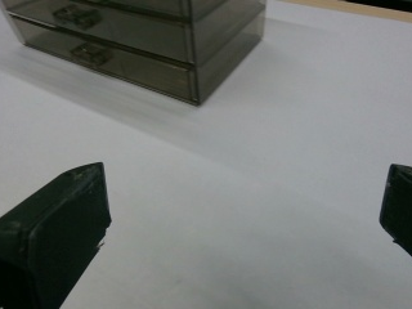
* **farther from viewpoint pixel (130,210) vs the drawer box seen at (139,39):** the drawer box seen at (139,39)
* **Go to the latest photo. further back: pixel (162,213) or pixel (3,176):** pixel (3,176)
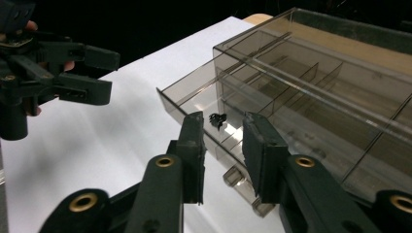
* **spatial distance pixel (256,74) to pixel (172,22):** 66.1 cm
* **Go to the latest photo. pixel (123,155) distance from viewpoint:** 26.0 cm
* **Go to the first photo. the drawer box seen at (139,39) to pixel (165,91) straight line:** 4.6 cm
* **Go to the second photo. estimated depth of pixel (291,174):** 6.6 cm
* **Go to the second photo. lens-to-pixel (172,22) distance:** 75.2 cm
